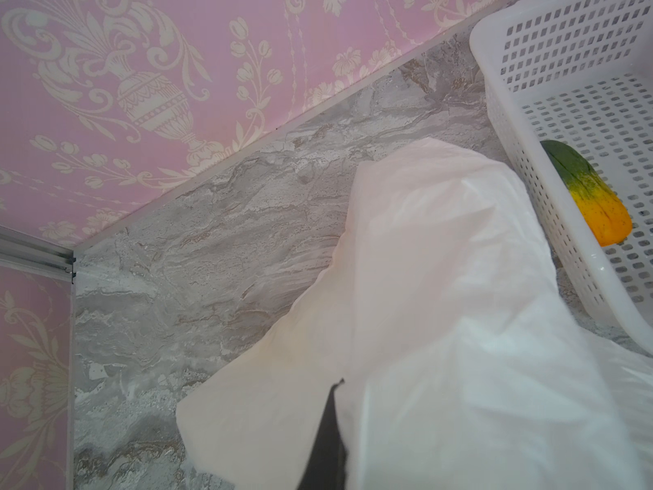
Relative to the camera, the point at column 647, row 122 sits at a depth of 30 cm.
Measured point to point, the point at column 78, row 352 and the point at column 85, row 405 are 8 cm apart.
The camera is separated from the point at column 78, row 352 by 43 cm.
